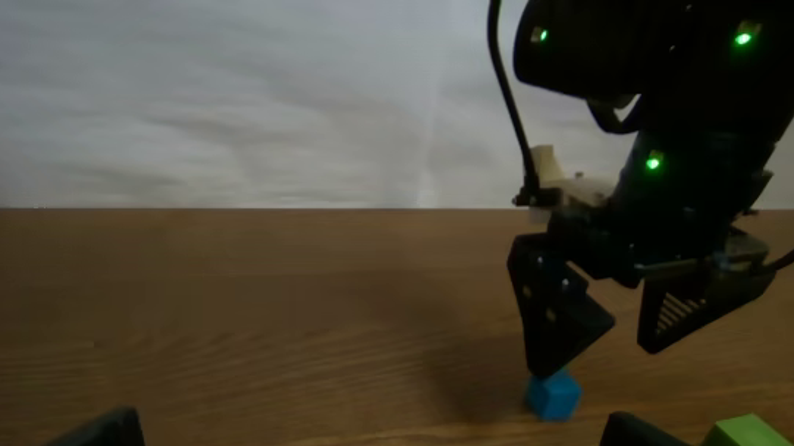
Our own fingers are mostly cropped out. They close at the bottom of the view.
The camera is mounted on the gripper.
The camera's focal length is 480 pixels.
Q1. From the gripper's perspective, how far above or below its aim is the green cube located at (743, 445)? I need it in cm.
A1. 6.8 centimeters down

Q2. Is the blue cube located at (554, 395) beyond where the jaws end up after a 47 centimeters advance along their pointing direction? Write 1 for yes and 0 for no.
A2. 0

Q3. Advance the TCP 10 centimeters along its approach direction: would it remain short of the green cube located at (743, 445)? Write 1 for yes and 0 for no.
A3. 0

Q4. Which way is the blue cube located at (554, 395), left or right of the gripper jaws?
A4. right

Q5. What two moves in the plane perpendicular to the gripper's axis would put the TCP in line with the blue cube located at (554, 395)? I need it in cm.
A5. 12.2 centimeters to the right, 16.1 centimeters down

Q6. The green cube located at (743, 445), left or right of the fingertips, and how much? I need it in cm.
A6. 14.1 centimeters to the right

